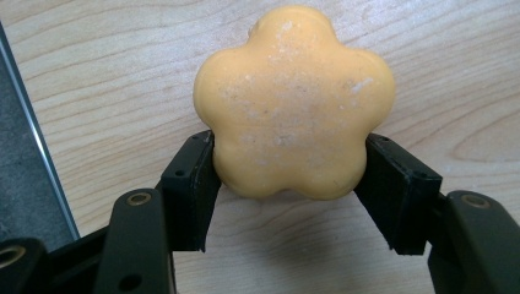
how wide would u say the orange flower-shaped soap seen at x=294, y=92 is
(A) 1.3 inches (B) 2.3 inches
(B) 2.3 inches
How far from the camera would you say the orange flower-shaped soap seen at x=294, y=92 is?
(A) 4.7 inches (B) 1.2 inches (C) 1.9 inches (D) 2.9 inches
(D) 2.9 inches
